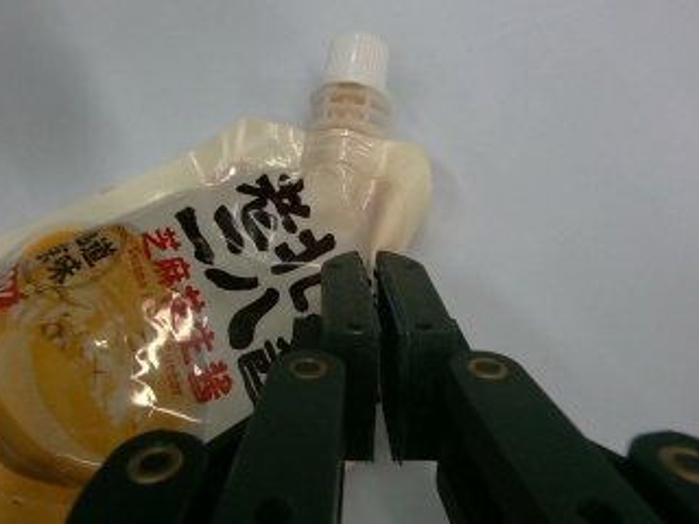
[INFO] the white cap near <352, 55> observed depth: 0.127 meters
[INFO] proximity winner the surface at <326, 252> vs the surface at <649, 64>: the surface at <326, 252>
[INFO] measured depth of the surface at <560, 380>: 0.115 meters
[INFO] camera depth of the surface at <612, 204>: 0.131 meters
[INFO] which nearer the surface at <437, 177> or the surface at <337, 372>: the surface at <337, 372>
